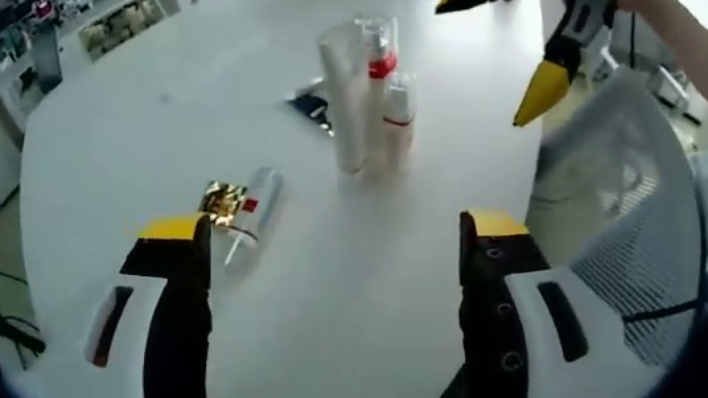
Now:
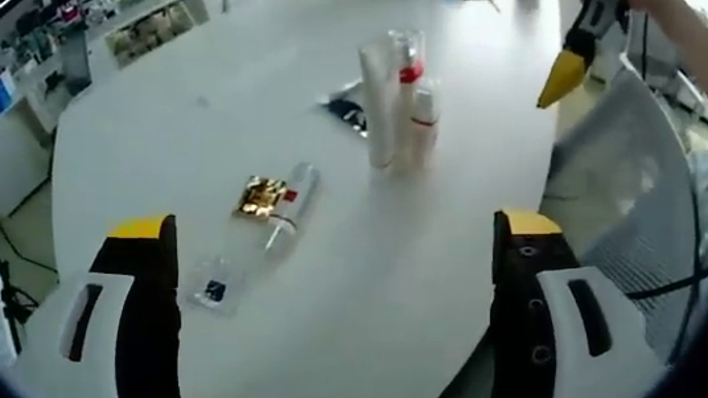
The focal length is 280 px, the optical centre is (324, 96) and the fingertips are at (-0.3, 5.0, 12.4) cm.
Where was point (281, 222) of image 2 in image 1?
[240, 235]
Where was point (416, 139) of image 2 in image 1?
[390, 140]
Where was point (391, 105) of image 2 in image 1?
[360, 102]
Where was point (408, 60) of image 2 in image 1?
[379, 51]
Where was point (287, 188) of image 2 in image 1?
[247, 196]
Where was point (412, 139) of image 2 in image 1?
[385, 140]
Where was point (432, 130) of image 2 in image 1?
[407, 130]
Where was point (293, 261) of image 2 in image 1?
[258, 275]
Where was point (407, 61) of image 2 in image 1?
[378, 52]
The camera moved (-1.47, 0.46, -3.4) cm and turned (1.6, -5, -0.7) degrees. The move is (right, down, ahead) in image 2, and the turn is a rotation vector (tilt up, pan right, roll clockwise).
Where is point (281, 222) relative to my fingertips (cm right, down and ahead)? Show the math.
Match in image 1: (240, 235)
Lens distortion: too large to triangulate
Depth by eye ≈ 27.7 cm
Right of the camera ≈ -4.6 cm
Down from the camera ≈ 13.5 cm
Offset = (right, down, depth) - fingertips = (-4.6, 13.5, 27.7) - (-0.3, 5.0, 12.4) = (-4.3, 8.5, 15.3) cm
Between the fingers? no
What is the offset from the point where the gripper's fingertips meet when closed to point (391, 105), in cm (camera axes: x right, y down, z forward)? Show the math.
Match in image 1: (360, 102)
Lens distortion: small
With the camera's turn undone = (360, 102) rotated by (-1.6, 5, 0.7) degrees = (385, 111)
Shift in x = 385 - 391 = -6 px, too small to triangulate
Depth by eye ≈ 26.9 cm
Right of the camera ≈ 6.6 cm
Down from the camera ≈ 0.8 cm
Offset = (right, down, depth) - fingertips = (6.6, 0.8, 26.9) - (-0.3, 5.0, 12.4) = (6.9, -4.2, 14.5) cm
Between the fingers? no
